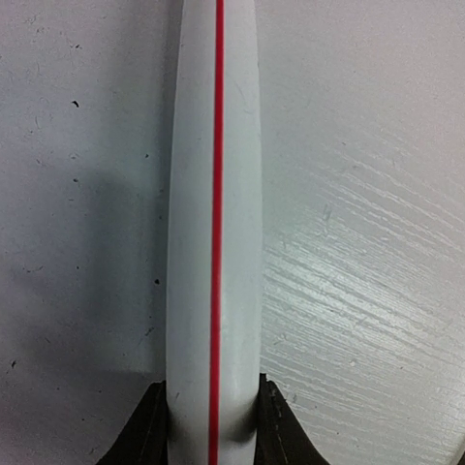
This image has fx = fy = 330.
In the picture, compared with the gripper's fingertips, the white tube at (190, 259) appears higher.
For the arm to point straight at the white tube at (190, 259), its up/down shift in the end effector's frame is 4.5 cm up.
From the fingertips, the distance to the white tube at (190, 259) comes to 4.6 cm.
